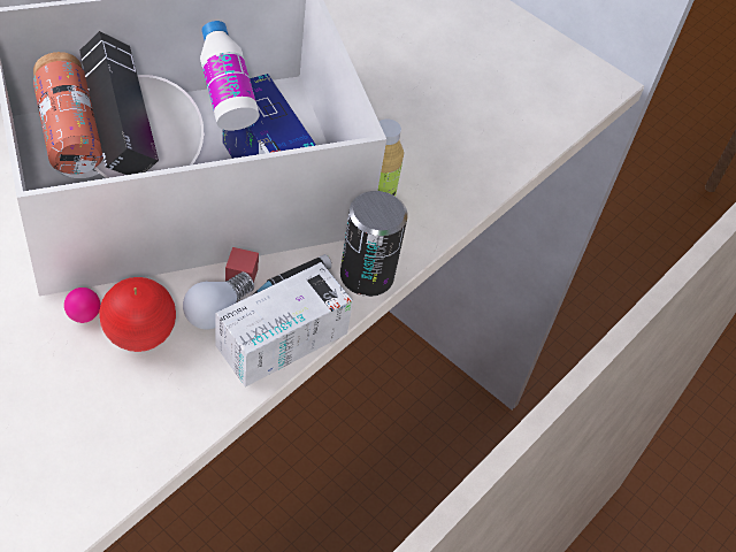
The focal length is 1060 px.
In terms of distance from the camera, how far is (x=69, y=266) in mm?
1190

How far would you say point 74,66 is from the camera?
48.22 inches

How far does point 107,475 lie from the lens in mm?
1091

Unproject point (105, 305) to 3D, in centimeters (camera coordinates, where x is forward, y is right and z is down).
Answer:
(114.3, -28.2, 3.2)

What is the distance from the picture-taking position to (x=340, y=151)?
3.878ft

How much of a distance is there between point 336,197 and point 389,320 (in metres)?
1.17

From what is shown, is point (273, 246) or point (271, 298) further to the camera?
point (273, 246)

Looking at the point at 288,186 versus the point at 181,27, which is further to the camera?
the point at 181,27

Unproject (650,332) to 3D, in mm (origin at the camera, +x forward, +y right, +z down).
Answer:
(1029, 273, 55)

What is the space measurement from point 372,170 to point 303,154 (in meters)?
0.10

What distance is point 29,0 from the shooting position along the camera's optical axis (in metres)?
1.59

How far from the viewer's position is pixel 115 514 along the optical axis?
41.99 inches

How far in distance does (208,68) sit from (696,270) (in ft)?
1.98

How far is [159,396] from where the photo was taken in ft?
3.79

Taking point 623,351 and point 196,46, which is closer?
point 623,351

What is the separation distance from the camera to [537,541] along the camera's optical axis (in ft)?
4.87

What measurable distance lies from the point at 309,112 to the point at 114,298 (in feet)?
1.43
